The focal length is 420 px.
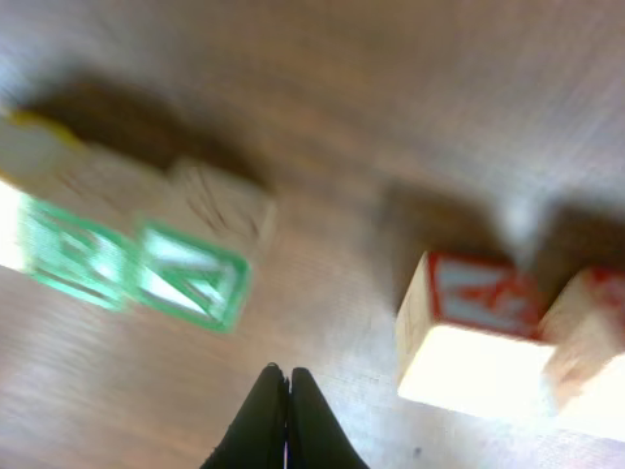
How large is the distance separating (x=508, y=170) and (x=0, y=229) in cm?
13.3

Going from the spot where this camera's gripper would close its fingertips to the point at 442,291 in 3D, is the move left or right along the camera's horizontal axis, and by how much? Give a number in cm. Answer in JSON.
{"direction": "right", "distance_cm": 4.1}

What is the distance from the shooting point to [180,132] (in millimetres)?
117

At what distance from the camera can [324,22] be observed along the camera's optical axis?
0.097 metres

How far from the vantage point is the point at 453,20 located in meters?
0.094

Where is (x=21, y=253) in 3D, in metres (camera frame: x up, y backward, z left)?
(-0.005, -0.108, 0.078)

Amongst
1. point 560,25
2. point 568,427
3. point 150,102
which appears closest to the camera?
point 560,25

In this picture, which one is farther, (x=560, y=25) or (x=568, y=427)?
(x=568, y=427)

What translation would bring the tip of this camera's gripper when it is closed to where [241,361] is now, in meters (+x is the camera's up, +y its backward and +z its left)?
(-0.017, -0.076, 0.022)

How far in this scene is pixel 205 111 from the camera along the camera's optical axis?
11.3 cm

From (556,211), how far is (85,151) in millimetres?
132

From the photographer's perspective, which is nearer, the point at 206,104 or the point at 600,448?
the point at 206,104

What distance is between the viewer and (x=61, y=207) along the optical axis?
0.099 metres

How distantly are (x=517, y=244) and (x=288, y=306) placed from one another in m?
0.075

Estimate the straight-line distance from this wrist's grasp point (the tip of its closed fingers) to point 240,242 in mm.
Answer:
37

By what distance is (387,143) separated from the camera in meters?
0.112

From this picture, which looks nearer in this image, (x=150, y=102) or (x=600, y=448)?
(x=150, y=102)

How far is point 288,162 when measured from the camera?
118mm

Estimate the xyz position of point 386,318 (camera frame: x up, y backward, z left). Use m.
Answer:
(-0.029, -0.147, -0.025)

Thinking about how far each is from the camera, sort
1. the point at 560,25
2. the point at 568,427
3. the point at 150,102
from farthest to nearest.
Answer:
the point at 568,427 > the point at 150,102 > the point at 560,25

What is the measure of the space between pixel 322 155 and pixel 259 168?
19mm

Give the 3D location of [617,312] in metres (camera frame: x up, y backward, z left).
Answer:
(-0.020, -0.112, -0.078)

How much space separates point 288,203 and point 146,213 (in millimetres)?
41

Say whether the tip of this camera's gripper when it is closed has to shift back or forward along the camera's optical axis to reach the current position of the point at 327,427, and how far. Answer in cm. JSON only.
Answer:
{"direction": "back", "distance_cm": 2.9}

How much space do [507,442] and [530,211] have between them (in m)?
0.110

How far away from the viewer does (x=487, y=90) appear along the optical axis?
102 millimetres

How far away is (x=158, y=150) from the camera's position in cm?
12.1
